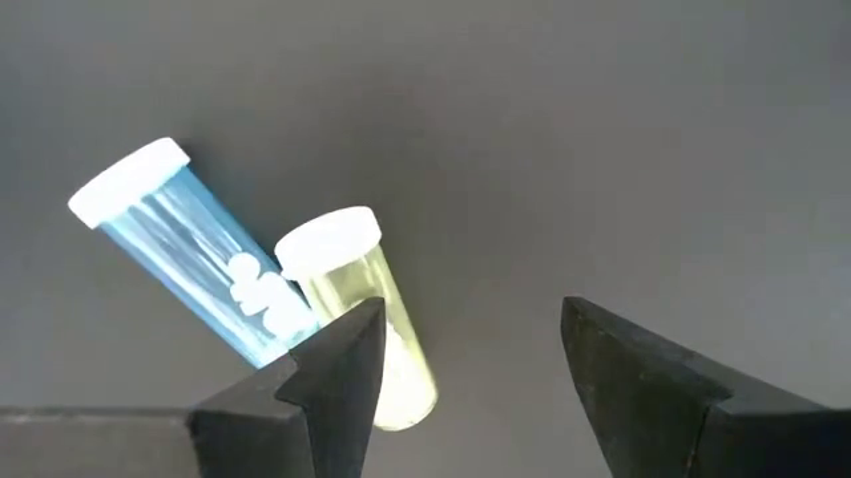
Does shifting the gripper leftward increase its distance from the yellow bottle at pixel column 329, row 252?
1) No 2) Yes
1
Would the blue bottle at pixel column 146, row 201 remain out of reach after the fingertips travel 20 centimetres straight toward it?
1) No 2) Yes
1
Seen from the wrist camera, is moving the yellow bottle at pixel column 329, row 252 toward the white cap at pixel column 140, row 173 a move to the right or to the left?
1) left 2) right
1
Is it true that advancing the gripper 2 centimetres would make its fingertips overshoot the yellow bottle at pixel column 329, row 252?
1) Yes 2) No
1
